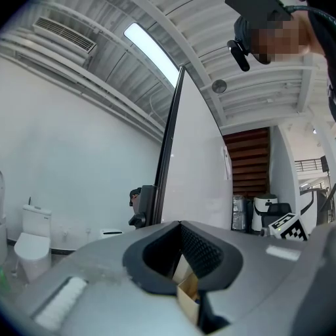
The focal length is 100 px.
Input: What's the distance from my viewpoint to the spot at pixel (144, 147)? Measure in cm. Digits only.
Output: 251.3
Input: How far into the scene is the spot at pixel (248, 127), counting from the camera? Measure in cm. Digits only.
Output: 156.2
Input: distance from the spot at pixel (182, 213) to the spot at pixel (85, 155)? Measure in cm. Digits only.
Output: 208.5
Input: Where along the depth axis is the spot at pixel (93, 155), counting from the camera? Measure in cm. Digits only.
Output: 167.4
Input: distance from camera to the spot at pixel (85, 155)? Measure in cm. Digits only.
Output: 156.0
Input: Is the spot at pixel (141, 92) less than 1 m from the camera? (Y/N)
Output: N
